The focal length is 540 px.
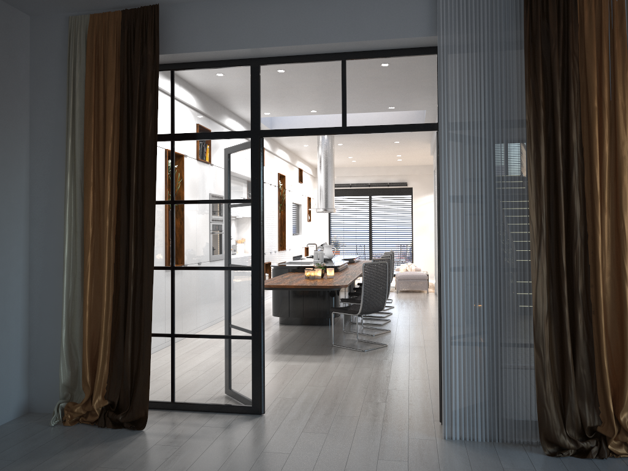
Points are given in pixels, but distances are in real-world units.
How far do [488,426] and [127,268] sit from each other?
272 centimetres

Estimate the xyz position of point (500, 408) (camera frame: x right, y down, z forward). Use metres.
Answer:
(1.21, 1.21, 3.53)

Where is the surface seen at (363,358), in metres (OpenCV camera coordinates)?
(0.54, 1.49, 5.89)

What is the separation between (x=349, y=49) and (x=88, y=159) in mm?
2093

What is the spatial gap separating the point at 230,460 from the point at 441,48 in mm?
2962

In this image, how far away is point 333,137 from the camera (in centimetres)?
1082

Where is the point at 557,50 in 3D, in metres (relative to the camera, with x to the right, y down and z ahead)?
(1.54, -1.08, 3.44)

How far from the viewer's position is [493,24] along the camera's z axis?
3.59 m

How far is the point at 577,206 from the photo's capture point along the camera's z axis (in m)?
3.42

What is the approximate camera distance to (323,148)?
35.2ft

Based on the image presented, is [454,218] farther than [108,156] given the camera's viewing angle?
No

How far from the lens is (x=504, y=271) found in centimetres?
357

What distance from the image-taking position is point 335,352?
6.20 metres

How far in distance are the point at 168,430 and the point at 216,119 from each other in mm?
2290

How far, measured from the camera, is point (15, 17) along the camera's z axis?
4099 millimetres

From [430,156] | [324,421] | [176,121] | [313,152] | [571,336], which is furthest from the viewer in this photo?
[430,156]

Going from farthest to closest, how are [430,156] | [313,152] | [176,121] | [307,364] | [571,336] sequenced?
[430,156]
[313,152]
[307,364]
[176,121]
[571,336]

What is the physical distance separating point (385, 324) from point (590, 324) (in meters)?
4.75

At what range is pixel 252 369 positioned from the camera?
4099 mm

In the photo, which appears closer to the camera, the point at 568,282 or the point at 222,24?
the point at 568,282

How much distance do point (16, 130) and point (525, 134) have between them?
3.66m

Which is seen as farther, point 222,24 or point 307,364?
point 307,364

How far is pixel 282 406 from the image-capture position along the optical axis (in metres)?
4.27
